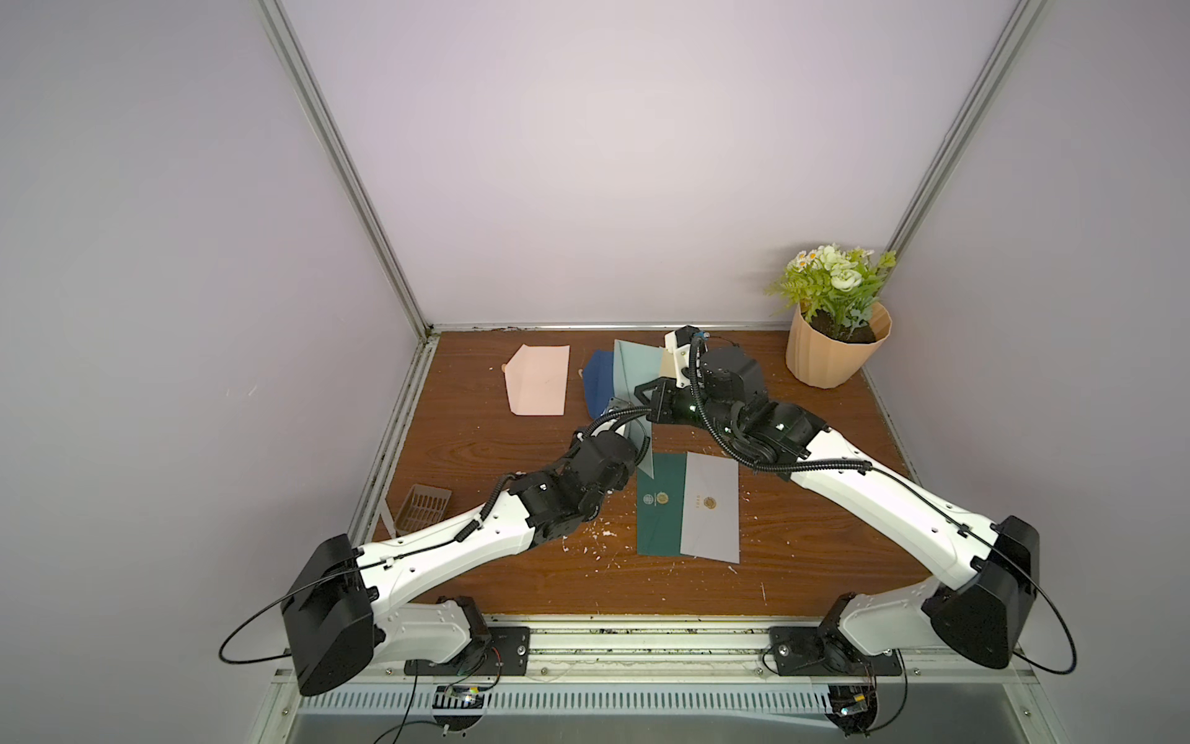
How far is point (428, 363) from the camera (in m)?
1.191
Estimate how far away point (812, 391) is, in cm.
110.0
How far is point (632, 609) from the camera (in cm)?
79.5
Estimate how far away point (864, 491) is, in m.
0.468
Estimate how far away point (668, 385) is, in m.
0.632
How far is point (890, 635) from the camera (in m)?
0.563
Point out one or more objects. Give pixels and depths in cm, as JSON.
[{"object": "pink envelope", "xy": [537, 376], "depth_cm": 112.9}, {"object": "green plant white flowers", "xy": [836, 284], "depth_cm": 89.9}, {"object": "ribbed terracotta plant pot", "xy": [819, 359], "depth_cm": 100.9}]
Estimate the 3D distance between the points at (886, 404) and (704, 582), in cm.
67.4
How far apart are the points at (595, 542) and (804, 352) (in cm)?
62.6
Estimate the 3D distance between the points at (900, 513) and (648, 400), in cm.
35.3
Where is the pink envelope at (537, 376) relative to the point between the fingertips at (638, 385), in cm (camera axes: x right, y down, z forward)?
-23.0, -0.7, 39.5
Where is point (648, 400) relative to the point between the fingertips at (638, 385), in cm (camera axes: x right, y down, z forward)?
1.4, 2.1, -3.5
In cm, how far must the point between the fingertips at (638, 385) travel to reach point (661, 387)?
10.2
